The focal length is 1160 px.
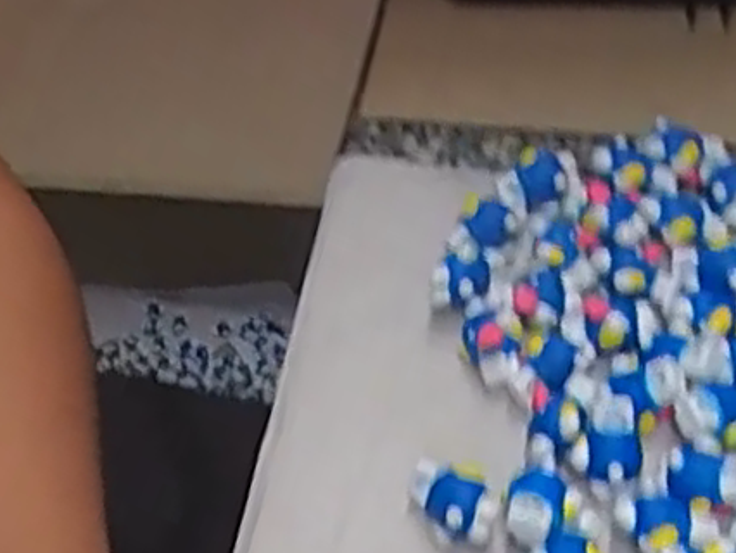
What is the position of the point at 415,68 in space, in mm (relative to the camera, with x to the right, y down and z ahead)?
(16, -71, 396)

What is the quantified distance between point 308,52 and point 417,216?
145.8 centimetres

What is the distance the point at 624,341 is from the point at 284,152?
1.584 metres

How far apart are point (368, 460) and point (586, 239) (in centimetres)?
7.9

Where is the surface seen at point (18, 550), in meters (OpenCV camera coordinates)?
(-0.066, 0.052, 0.221)

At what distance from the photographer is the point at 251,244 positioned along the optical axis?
3.792ft

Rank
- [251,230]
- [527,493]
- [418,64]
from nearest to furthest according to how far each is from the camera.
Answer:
1. [527,493]
2. [418,64]
3. [251,230]

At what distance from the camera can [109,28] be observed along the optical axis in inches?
72.20

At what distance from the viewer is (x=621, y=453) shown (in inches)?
10.05

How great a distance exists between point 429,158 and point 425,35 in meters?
0.074

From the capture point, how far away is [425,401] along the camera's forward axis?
0.921 feet

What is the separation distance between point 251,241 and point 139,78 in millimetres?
807

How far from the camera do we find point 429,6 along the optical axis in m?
0.371

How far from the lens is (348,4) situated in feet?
5.382

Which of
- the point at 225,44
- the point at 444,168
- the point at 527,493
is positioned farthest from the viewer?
the point at 225,44

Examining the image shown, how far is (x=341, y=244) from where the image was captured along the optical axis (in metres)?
0.303

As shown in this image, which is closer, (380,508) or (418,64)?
(380,508)

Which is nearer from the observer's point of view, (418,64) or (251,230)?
(418,64)

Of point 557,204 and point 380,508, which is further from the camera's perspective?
point 557,204

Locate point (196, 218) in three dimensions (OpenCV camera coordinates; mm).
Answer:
(-173, -58, 1173)

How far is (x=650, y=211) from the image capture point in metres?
0.293

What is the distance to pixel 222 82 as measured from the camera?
71.33 inches

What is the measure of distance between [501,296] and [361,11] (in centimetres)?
140.8
